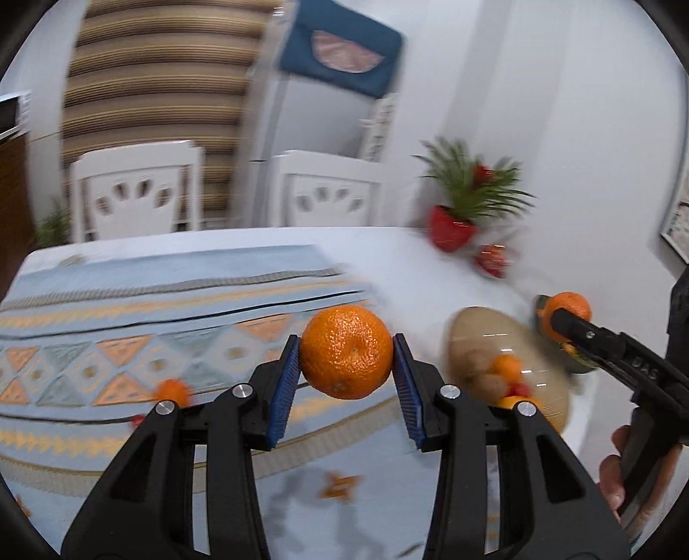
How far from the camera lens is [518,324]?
1.395ft

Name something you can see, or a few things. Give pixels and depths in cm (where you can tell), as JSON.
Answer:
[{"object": "patterned cloth", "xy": [129, 310], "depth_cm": 27.4}, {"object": "small tomato", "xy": [137, 420]}]

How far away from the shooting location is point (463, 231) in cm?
70.9

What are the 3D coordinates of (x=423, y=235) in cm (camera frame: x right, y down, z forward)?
(25.7, -13.1, 83.4)

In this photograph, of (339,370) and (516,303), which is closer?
(339,370)

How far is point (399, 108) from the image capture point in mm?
786

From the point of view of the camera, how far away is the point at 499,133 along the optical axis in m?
0.672

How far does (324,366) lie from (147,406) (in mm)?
246

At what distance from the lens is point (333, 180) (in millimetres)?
727

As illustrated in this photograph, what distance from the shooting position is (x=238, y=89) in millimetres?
1233

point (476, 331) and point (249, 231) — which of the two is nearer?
point (476, 331)

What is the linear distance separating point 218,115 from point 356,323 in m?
1.724

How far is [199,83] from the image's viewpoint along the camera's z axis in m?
1.086

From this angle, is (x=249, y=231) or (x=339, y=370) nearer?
(x=339, y=370)

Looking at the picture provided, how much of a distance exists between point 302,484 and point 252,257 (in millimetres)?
387

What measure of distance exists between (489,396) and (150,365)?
17.01 inches

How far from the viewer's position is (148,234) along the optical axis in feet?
1.742

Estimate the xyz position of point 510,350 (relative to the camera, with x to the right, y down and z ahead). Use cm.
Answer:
(31.2, 14.1, 41.8)
